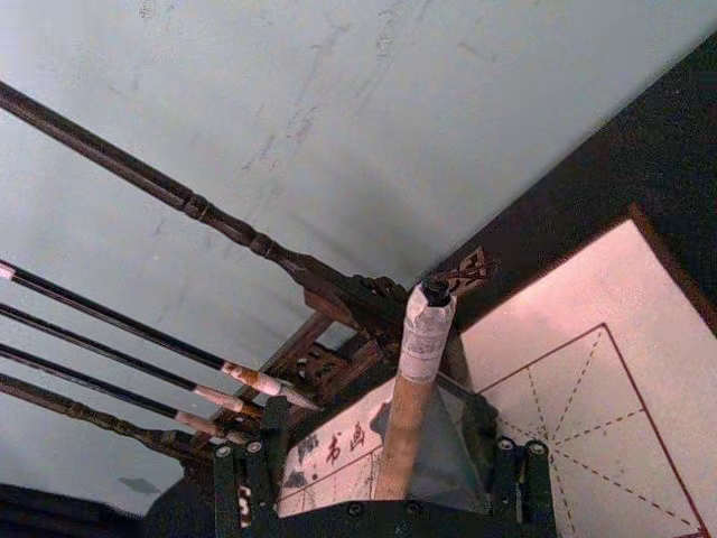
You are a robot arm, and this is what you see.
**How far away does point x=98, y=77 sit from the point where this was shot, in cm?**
30.6 cm

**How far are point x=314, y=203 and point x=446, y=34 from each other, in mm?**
161 mm

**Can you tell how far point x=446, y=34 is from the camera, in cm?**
28.1 cm

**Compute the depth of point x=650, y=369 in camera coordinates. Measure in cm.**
20.3 cm

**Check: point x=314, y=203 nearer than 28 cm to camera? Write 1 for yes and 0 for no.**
0

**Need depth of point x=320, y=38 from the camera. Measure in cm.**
28.5 cm

